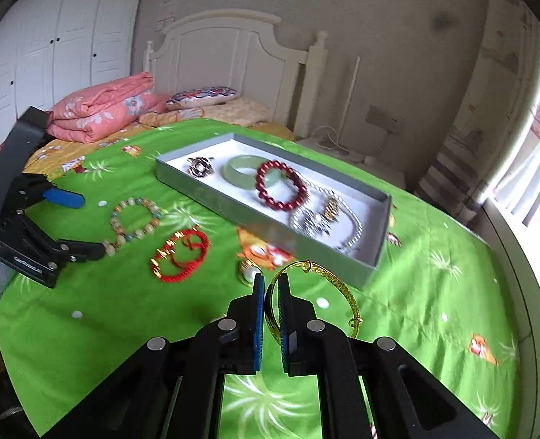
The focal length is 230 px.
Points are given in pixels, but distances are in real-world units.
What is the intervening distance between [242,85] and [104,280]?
1.276 metres

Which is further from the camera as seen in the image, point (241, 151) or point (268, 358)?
point (241, 151)

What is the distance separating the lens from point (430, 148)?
2.693 feet

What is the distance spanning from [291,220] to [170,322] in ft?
0.541

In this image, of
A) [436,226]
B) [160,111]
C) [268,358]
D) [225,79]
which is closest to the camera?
[268,358]

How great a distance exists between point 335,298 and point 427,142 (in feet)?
3.347

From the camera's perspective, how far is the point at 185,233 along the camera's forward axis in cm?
21.6

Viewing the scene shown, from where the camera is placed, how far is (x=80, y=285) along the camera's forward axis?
0.467 feet

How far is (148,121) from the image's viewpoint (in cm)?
96.8

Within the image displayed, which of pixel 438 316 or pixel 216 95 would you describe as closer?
pixel 438 316

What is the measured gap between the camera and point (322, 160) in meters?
0.422

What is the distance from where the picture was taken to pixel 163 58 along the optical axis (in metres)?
1.289

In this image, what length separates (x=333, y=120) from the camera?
1.015 metres

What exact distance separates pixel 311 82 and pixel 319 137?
0.284m

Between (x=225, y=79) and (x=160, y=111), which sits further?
(x=225, y=79)

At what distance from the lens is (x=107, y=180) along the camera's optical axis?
0.270m

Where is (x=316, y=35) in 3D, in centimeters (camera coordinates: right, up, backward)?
(22.6, 90.9, -82.2)

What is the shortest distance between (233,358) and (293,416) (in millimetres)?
95

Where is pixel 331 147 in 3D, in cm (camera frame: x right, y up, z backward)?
(28.0, 32.8, -96.3)

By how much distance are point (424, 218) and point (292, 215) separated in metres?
0.254

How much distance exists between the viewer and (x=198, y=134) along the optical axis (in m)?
0.450

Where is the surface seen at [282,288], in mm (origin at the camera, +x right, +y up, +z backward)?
(6, -32, -103)

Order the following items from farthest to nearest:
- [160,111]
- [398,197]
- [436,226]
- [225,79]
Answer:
[225,79] > [160,111] > [398,197] > [436,226]
